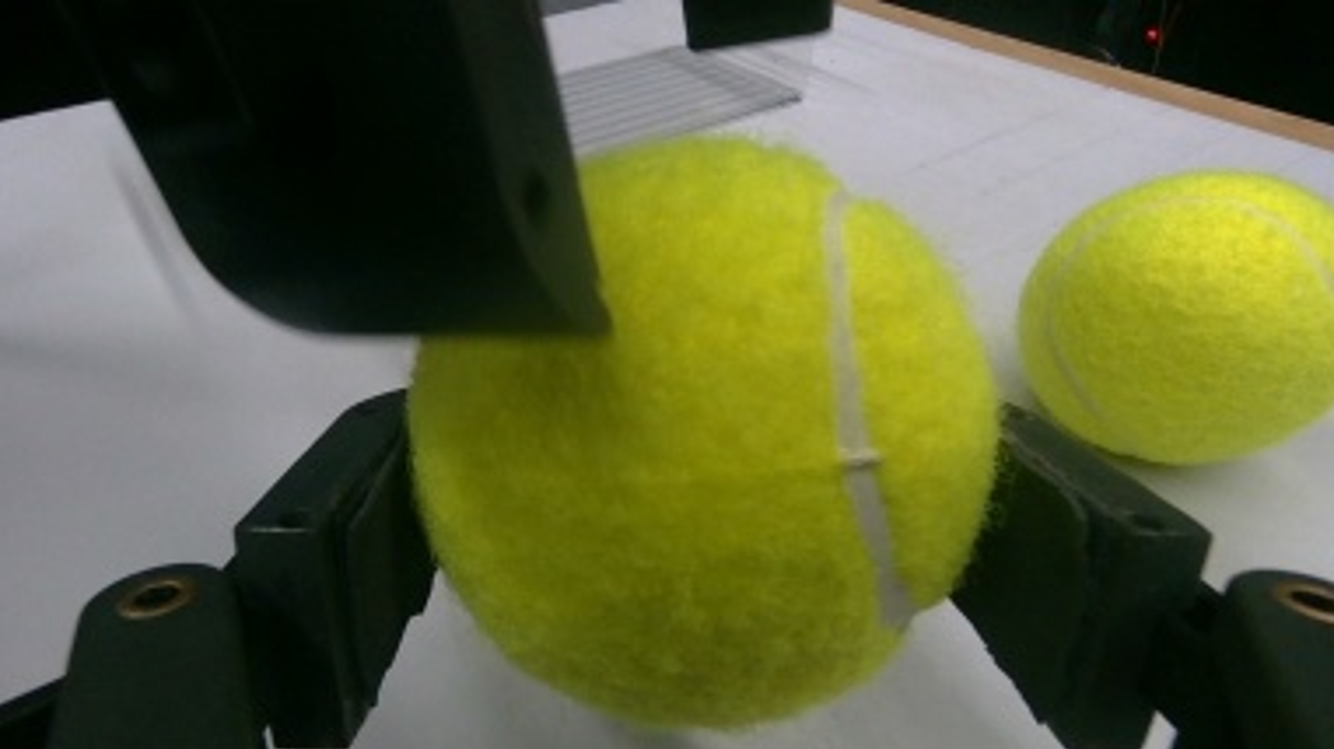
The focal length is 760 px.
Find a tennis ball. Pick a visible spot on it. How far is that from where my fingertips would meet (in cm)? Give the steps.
Where the fingertips would meet: at (678, 464), depth ≈ 11.2 cm
Tennis ball: at (1188, 323), depth ≈ 14.8 cm
Ahead = object depth − fingertip depth = 14.8 − 11.2 = 3.6 cm
Right of the fingertips ≈ 10.3 cm
Down from the fingertips ≈ -2.5 cm
Straight-line distance = √(ahead² + right² + down²) = √(3.6² + 10.3² + (-2.5)²) = 11.2 cm
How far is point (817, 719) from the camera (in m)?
0.14
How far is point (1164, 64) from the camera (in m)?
1.50
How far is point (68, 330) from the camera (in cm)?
22.3
